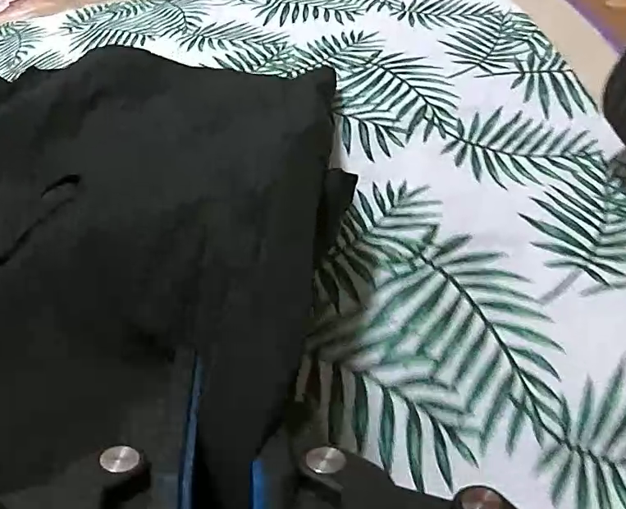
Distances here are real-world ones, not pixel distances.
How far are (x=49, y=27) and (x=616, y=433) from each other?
2.053 feet

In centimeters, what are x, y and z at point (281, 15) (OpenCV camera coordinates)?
(-2.3, -22.6, 44.3)

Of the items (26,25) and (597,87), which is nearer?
(597,87)

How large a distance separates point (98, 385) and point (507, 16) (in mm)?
419

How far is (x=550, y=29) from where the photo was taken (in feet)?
1.17

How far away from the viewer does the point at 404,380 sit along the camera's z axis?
0.20 meters

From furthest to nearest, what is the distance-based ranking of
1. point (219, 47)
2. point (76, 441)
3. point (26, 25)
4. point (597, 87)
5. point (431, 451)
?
point (26, 25) > point (219, 47) > point (597, 87) > point (431, 451) > point (76, 441)

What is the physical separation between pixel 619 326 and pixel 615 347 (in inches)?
0.45

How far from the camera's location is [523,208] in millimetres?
257

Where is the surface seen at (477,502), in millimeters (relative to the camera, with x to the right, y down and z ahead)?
(26, 37, 68)

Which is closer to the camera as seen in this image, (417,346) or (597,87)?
(417,346)

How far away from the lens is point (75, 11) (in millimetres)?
506

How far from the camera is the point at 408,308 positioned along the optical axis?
0.22 metres

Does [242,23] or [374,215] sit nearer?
[374,215]

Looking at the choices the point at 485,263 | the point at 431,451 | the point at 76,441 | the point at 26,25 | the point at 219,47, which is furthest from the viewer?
the point at 26,25

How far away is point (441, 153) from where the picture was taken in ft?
0.96

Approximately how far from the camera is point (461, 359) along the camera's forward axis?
0.670ft

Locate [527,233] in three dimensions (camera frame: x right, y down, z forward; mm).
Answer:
(111, -10, 244)

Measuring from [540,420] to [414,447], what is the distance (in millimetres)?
52

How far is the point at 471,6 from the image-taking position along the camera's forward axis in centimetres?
41.1

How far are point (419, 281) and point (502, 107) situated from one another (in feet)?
0.51

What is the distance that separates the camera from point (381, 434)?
0.18m
